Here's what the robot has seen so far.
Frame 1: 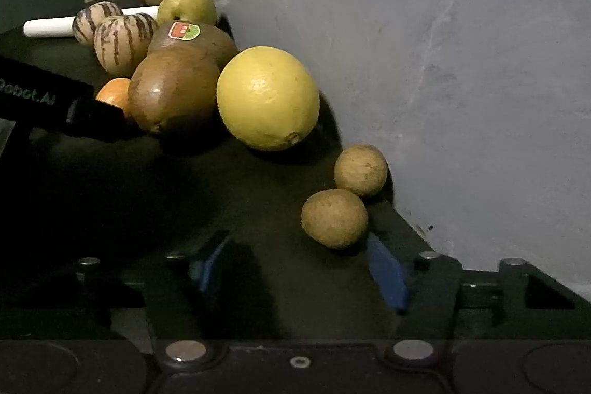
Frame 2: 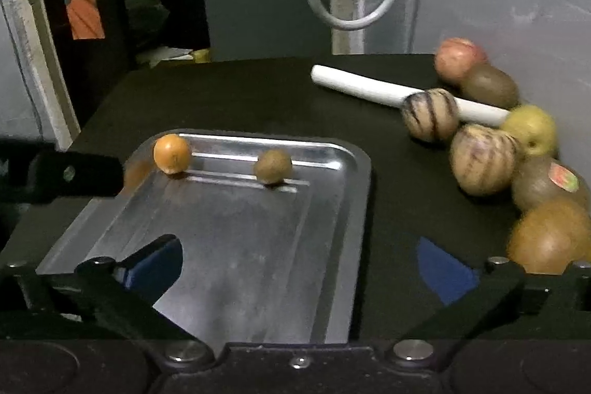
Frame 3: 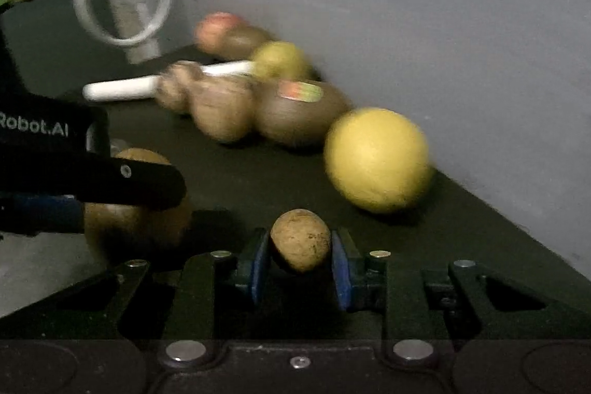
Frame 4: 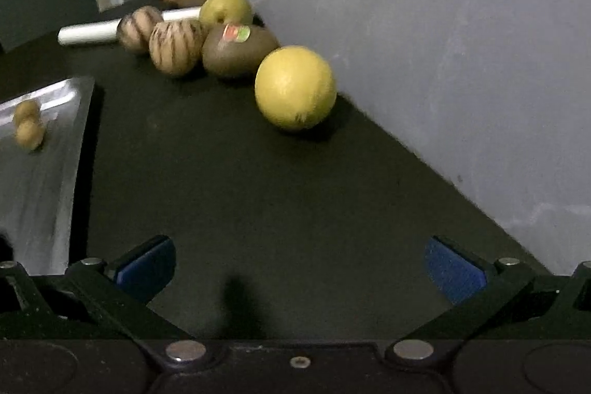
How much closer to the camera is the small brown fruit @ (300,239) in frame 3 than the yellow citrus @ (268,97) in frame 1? 5.1 cm
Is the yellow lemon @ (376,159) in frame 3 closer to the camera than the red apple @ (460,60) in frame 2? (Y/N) Y
